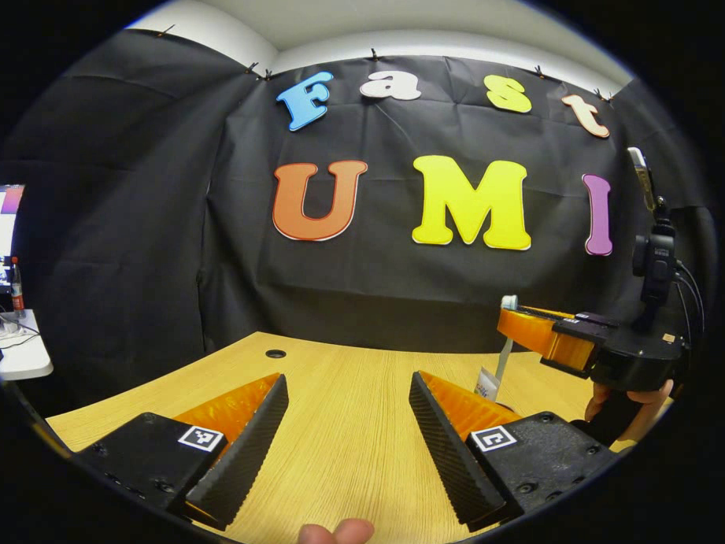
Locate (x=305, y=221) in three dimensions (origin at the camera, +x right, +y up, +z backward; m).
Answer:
(-0.159, 0.162, -0.683)

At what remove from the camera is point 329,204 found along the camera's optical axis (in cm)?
67.4

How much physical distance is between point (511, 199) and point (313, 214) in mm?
565

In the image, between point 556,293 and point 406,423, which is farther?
point 556,293

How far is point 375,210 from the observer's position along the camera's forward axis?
651 millimetres

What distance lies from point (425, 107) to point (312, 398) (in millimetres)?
918

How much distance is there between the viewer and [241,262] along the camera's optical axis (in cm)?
69.1

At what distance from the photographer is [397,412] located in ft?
1.095

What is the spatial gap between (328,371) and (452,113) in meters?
0.885

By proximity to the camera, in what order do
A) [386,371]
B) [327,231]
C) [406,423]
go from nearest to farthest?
[406,423] → [386,371] → [327,231]

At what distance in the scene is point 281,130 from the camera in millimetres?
709

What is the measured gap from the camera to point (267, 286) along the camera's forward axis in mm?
691

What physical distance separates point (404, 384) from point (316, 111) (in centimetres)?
93.4

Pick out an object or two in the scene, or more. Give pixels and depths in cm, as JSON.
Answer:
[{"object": "black-and-white square marker", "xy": [201, 438], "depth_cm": 5.6}]

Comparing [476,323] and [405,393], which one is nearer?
[405,393]

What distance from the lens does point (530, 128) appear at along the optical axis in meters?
0.575

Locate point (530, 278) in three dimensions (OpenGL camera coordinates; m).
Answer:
(0.471, -0.018, -0.590)

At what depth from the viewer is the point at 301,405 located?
0.332 m
